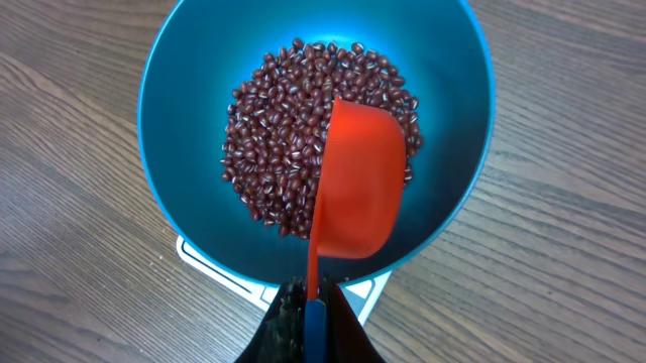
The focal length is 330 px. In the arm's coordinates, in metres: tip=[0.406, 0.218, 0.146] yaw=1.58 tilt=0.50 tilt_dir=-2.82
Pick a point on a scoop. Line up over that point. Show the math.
Scoop: pixel (364, 156)
Where the gripper would land: (341, 260)
Gap right in the image ≈ 0.012 m
Gap up in the image ≈ 0.043 m
Image right, in the arm's axes = (cos(yaw), sin(yaw)) = (cos(1.58), sin(1.58)) = (-0.009, 1.000)
Image up, in the arm's axes = (-sin(yaw), cos(yaw)) = (-1.000, -0.009)
Move = gap right × image right + gap up × image up = 0.012 × (-0.009, 1.000) + 0.043 × (-1.000, -0.009) = (-0.043, 0.012) m
Goal = tip + move = (0.406, 0.218) + (-0.043, 0.012) = (0.363, 0.230) m
Distance to move = √((-0.043)² + 0.012²) = 0.045 m
Lined up already (within 0.02 m)? 0.045 ≥ 0.02, so no
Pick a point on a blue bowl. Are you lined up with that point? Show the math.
Blue bowl: pixel (218, 34)
Where the gripper would land: (341, 260)
Gap right in the image ≈ -0.074 m
Gap up in the image ≈ 0.123 m
Image right, in the arm's axes = (cos(yaw), sin(yaw)) = (cos(1.58), sin(1.58)) = (-0.009, 1.000)
Image up, in the arm's axes = (-sin(yaw), cos(yaw)) = (-1.000, -0.009)
Move = gap right × image right + gap up × image up = -0.074 × (-0.009, 1.000) + 0.123 × (-1.000, -0.009) = (-0.122, -0.075) m
Goal = tip + move = (0.406, 0.218) + (-0.122, -0.075) = (0.284, 0.143) m
Distance to move = √((-0.122)² + (-0.075)²) = 0.143 m
Lined up (within 0.02 m)? 0.143 ≥ 0.02, so no
